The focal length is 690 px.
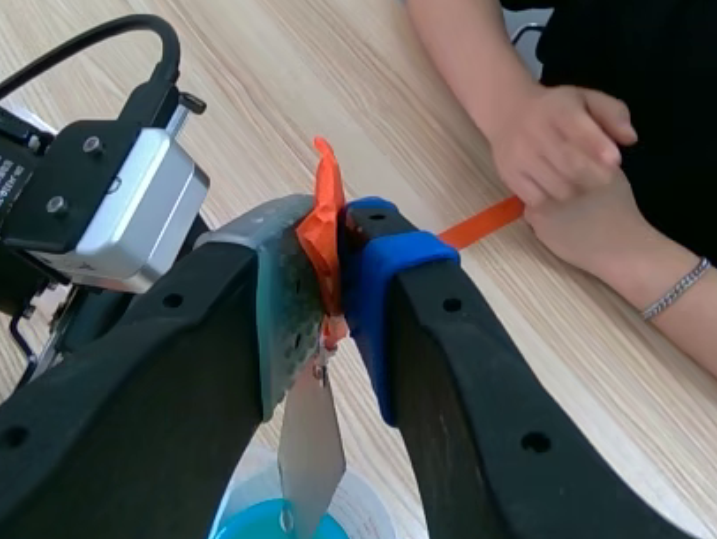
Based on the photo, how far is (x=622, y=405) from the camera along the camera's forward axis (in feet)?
1.613

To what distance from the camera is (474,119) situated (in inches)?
22.76

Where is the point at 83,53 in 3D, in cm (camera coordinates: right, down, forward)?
(-22.0, -17.3, 55.2)

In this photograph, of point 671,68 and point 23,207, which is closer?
point 23,207

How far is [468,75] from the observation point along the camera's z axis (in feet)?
1.898

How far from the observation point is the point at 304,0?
65.1cm

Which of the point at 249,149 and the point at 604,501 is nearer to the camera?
the point at 604,501

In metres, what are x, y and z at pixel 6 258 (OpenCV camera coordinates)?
(-0.119, -0.004, 0.241)

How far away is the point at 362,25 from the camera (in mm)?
651

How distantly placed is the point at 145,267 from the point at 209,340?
0.391 feet

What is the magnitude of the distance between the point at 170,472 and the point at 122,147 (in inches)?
5.36

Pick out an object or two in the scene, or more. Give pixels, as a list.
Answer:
- plate (311, 453)

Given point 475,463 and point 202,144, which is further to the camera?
point 202,144

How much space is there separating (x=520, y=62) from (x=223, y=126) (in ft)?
0.845

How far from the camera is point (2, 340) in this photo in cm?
42.0

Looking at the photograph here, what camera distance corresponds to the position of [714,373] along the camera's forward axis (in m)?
0.515

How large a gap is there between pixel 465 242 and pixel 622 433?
17.8cm

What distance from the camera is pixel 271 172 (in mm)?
532
